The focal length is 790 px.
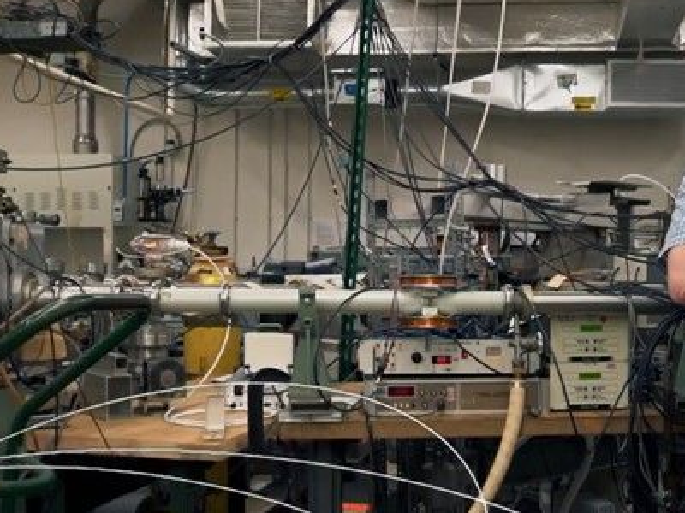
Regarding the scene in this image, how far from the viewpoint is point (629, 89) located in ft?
14.2

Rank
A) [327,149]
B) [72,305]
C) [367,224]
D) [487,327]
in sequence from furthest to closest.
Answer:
[327,149] → [367,224] → [487,327] → [72,305]

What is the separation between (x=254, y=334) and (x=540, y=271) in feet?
2.81

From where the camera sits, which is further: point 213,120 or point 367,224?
point 213,120

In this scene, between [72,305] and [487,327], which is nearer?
[72,305]

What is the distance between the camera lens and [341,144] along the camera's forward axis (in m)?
2.83

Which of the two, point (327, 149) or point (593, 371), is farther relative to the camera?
point (327, 149)

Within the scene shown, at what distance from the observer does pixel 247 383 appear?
194 cm

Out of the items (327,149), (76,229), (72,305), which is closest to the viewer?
(72,305)

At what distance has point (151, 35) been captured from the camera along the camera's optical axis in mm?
5876

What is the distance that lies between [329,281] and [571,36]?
2.23 m

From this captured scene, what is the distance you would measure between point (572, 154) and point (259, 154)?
2150mm

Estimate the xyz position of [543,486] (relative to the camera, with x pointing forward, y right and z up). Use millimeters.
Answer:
(2447, 642, -739)

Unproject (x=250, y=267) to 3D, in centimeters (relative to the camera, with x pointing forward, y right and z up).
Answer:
(536, -58, -8)

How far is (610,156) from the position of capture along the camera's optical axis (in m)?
5.13

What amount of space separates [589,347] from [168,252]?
129 cm

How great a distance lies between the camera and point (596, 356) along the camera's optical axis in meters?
1.92

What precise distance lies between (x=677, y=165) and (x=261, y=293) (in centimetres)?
387

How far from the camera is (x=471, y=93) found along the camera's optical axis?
446cm

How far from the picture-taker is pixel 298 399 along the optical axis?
1941mm

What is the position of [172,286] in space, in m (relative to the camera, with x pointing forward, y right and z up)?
(2.26, -0.45, -0.08)

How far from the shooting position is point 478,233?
2.44 meters

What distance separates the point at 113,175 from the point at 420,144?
1.87 meters
